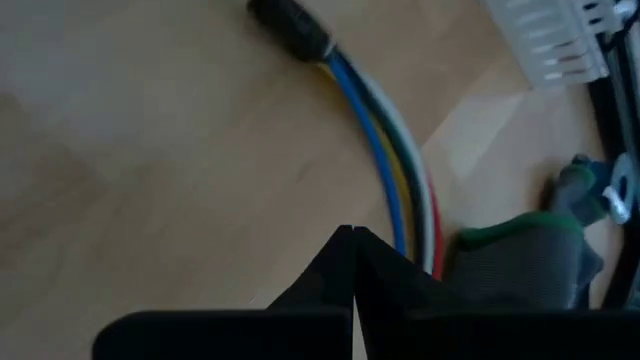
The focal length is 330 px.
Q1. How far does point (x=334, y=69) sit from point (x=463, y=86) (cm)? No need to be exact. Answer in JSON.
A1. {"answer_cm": 11}

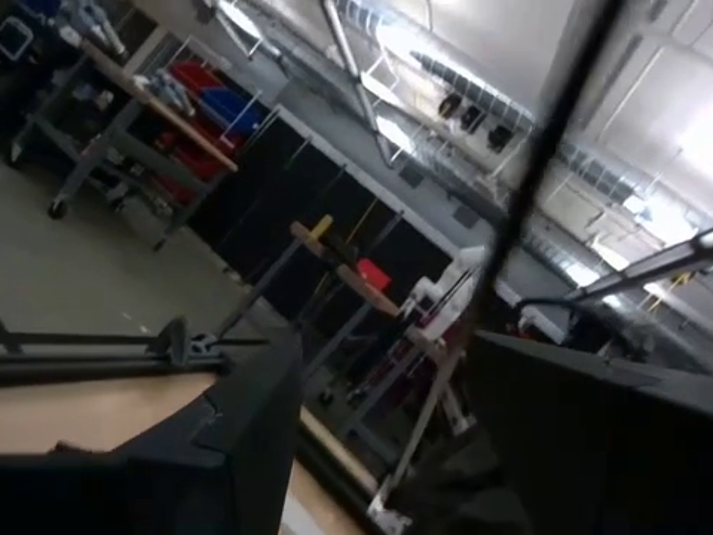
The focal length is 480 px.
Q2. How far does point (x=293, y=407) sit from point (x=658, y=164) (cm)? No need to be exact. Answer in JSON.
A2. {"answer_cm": 380}

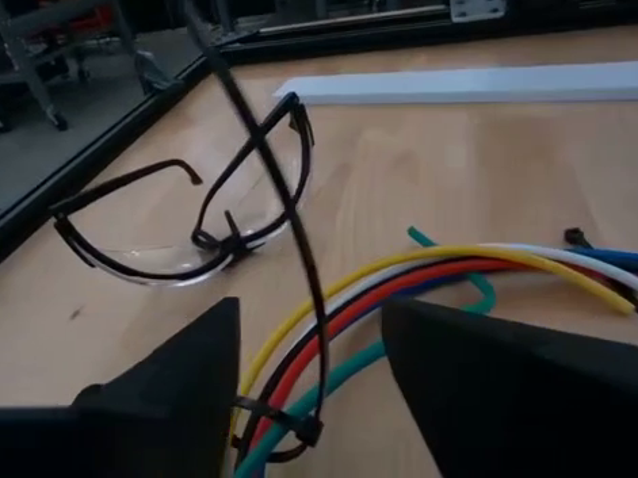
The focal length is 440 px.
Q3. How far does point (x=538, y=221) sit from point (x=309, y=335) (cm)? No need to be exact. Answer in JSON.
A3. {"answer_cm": 13}

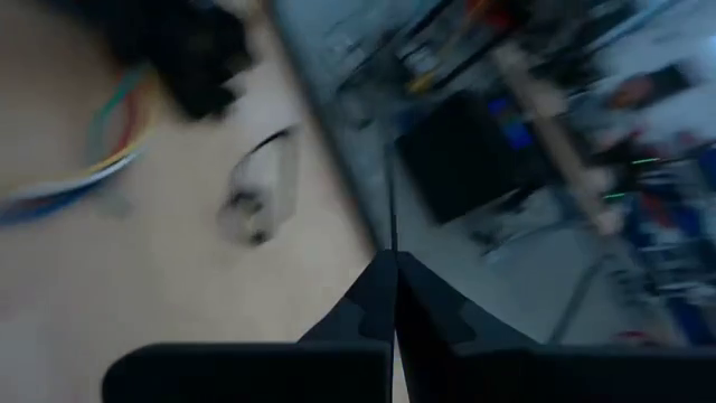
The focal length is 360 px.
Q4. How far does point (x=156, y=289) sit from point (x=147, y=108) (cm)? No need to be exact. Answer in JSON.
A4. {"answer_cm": 19}

